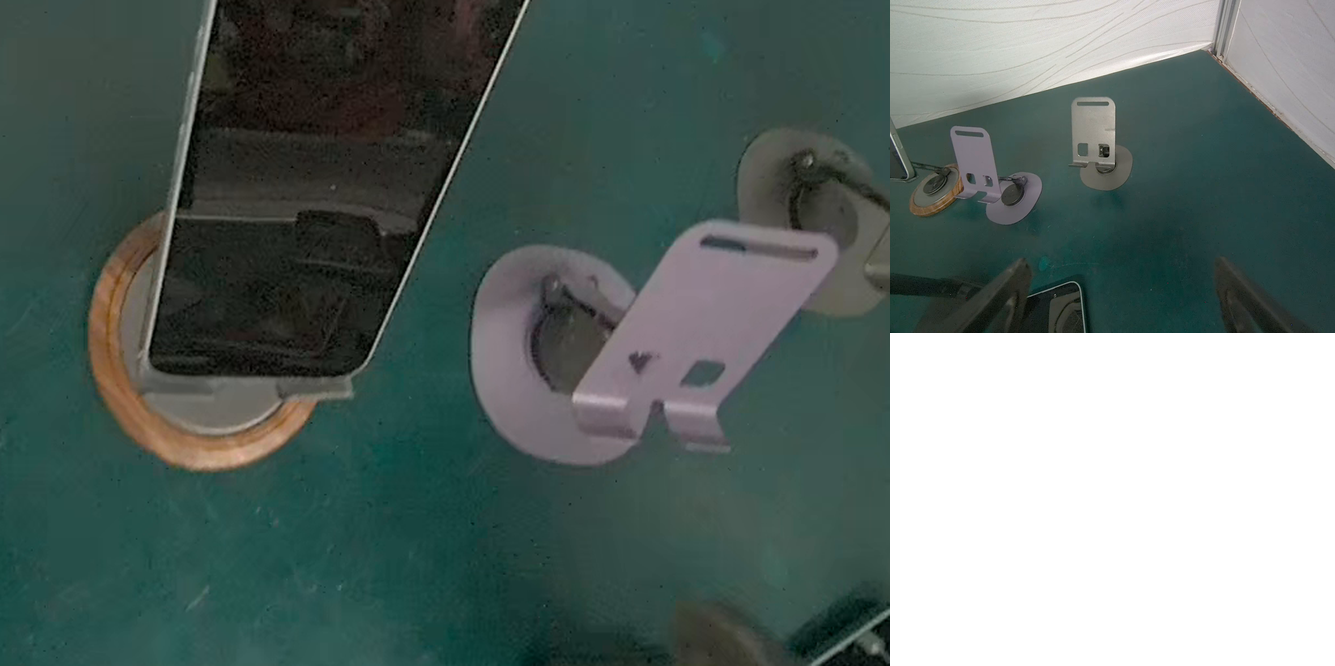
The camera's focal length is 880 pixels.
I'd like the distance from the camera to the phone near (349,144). 204 millimeters.
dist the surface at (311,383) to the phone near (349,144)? 85 millimeters.
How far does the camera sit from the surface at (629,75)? 425 millimeters.
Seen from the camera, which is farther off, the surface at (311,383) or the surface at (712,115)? The surface at (712,115).
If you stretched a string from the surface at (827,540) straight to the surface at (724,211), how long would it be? 134 millimeters.
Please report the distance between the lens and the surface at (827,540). 432 millimeters.
